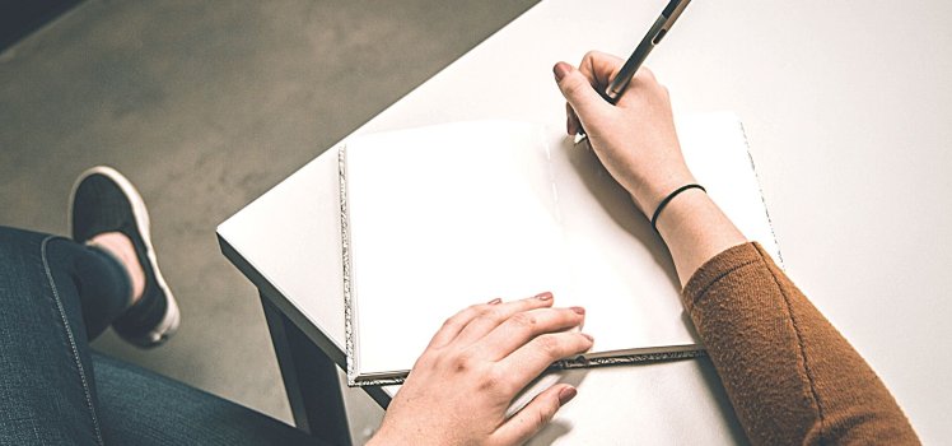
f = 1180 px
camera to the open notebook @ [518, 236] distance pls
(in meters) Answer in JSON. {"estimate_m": 0.79}
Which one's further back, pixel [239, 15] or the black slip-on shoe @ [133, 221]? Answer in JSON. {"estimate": "pixel [239, 15]"}
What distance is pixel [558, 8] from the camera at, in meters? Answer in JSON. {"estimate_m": 0.92}
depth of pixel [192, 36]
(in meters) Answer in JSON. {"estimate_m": 1.59}
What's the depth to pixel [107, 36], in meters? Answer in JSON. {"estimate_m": 1.59}
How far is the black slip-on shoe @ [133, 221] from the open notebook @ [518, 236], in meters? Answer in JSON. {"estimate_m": 0.71}
